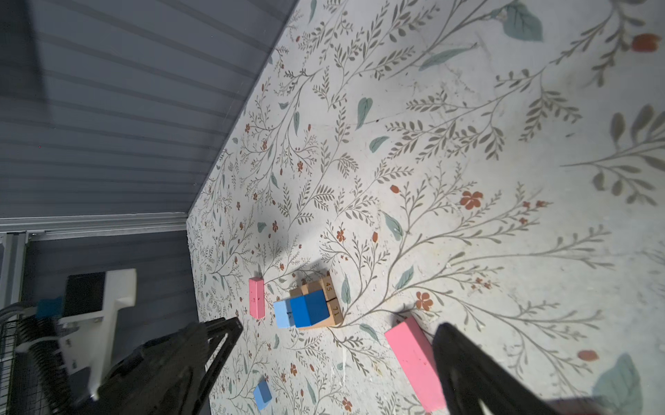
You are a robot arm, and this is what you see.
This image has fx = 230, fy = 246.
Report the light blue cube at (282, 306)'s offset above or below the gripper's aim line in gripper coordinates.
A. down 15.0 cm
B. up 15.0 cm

A.

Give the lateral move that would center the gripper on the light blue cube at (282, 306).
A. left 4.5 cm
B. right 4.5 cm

A.

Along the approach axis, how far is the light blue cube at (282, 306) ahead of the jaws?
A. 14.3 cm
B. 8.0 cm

A.

